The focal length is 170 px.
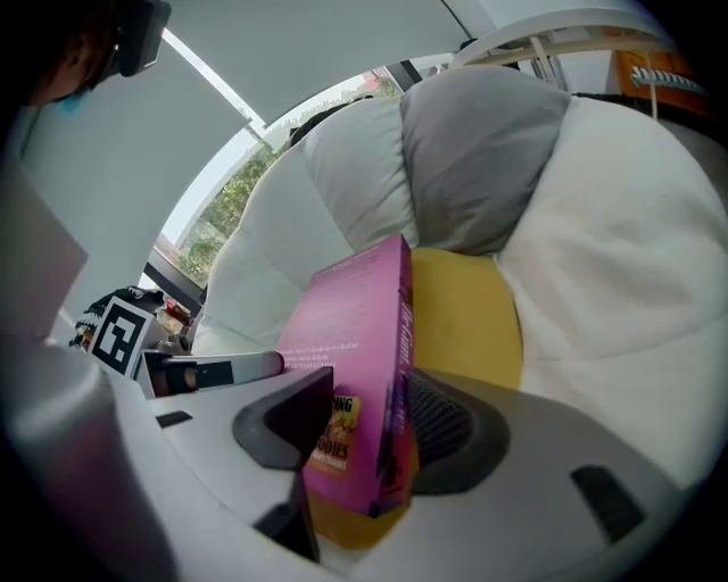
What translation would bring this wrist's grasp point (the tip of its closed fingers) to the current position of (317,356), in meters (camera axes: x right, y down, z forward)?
(-0.032, 0.001, 0.015)

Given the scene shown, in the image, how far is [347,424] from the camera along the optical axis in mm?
94

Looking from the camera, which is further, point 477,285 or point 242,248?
point 242,248

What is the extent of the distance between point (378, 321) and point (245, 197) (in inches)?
38.36

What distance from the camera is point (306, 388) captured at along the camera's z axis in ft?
0.229

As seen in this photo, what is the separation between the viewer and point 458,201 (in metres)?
0.177

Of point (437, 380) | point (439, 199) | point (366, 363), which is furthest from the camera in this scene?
point (439, 199)

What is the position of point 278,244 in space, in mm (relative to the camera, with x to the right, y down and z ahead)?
(-199, -87, 343)

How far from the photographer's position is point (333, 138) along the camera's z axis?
0.854ft

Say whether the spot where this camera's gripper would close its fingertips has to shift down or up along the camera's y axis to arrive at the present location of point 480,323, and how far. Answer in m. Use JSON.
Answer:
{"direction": "up", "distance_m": 0.020}

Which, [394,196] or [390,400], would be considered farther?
[394,196]

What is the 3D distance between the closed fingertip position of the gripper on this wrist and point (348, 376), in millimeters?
14

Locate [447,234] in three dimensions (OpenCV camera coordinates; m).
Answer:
(0.103, -0.066, 0.212)

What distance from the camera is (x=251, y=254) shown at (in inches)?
13.90

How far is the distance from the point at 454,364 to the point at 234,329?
0.425m

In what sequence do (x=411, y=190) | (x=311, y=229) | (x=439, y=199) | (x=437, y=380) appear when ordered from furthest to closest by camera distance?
(x=311, y=229), (x=411, y=190), (x=439, y=199), (x=437, y=380)

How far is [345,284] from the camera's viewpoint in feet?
0.508

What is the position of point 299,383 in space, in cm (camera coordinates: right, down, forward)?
(-3.3, 4.6, 7.0)

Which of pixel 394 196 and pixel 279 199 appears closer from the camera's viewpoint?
pixel 394 196

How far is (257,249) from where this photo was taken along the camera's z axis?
13.89 inches

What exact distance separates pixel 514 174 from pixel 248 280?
0.489 meters

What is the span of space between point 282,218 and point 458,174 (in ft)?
1.094

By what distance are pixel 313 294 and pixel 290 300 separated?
20.4 cm

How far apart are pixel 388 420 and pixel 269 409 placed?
7.7 cm

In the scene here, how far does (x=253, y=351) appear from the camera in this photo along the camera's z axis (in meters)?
0.310

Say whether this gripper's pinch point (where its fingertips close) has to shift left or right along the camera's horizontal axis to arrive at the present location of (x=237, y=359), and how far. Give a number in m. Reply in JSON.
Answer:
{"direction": "left", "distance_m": 0.111}

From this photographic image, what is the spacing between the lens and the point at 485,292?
148mm
